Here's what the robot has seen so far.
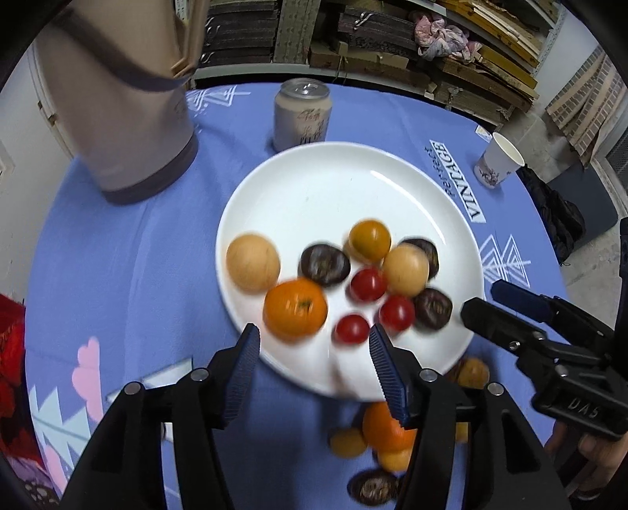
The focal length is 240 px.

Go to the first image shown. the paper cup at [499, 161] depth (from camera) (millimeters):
277
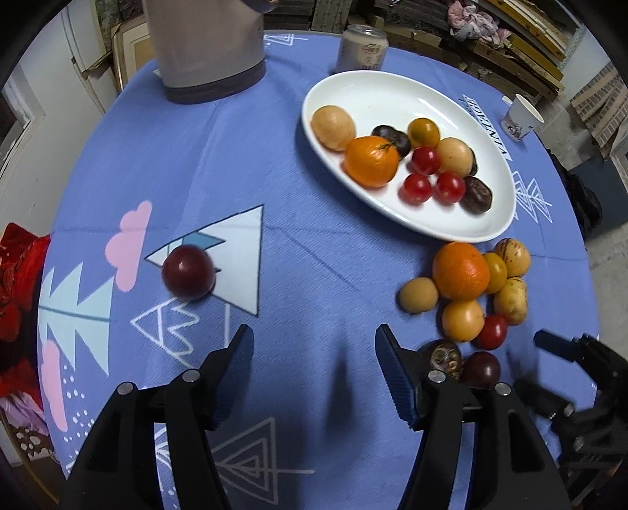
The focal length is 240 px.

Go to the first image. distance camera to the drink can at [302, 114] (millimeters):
215
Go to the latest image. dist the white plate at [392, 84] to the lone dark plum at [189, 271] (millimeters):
334
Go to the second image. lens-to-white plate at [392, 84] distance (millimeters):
250
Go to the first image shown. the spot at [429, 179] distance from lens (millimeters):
252
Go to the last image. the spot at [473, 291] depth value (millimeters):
149
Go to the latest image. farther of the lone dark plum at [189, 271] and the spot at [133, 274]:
spot at [133, 274]
